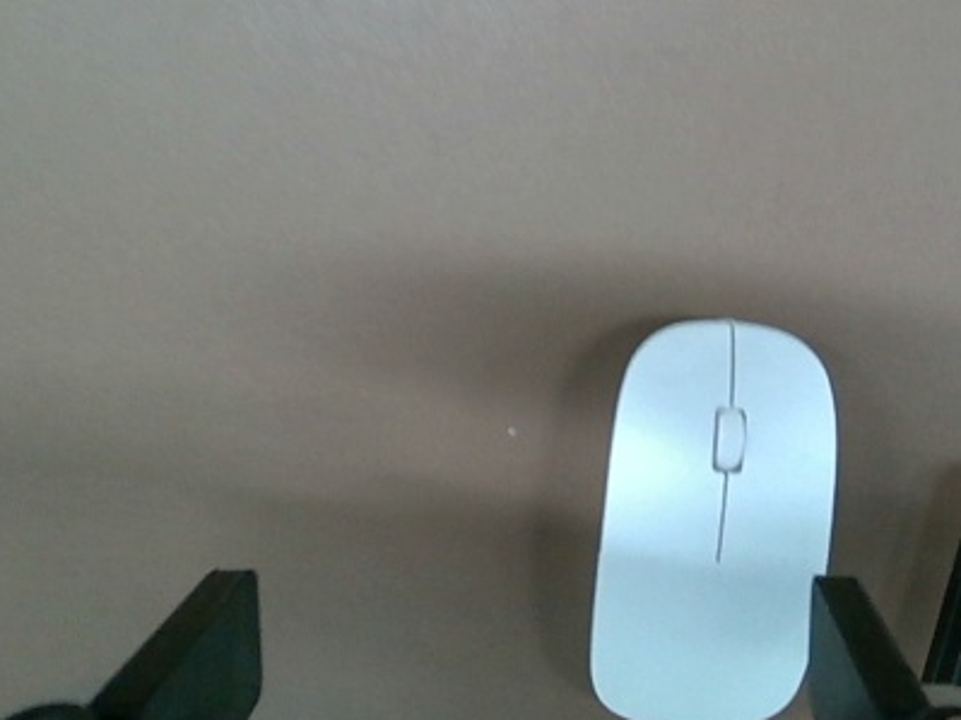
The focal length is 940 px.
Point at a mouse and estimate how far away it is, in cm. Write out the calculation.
Pixel: (723, 449)
Edge pixels: (605, 512), (830, 538)
Span in pixels = sqrt((830 - 605)^2 + (538 - 512)^2) = 226 px
True span: about 5.9 cm
Distance = focal length * true span / span in pixels = 940 * 5.9 / 226 = 24.5 cm
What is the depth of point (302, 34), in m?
0.238
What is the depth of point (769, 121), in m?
0.246
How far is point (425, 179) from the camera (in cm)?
24.4
